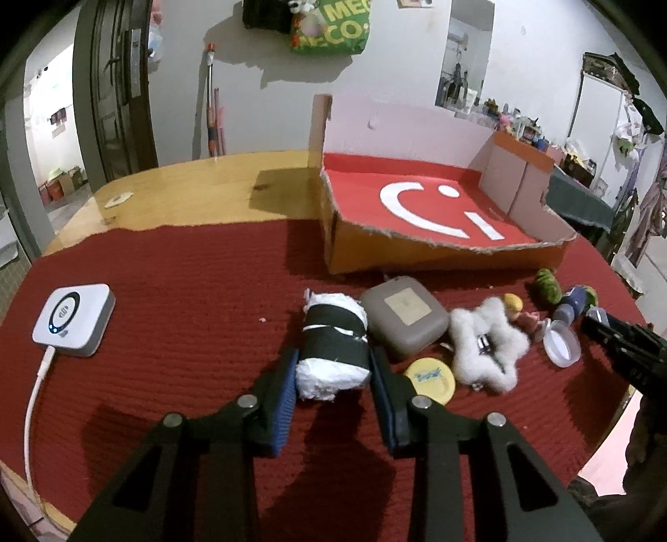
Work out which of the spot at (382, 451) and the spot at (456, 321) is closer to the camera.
The spot at (382, 451), it seems.
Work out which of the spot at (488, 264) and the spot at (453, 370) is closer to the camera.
The spot at (453, 370), it seems.
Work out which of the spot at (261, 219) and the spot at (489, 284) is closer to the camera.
The spot at (489, 284), it seems.
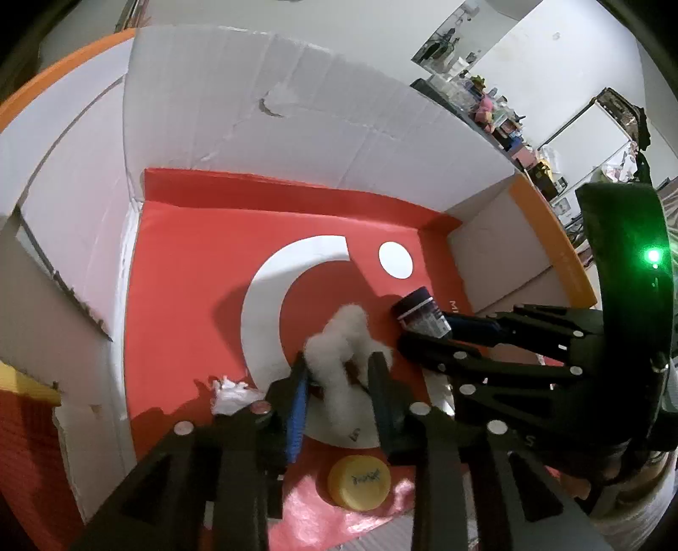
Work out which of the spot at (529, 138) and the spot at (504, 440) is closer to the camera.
The spot at (504, 440), it seems.
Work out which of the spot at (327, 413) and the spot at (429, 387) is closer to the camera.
The spot at (327, 413), it seems.
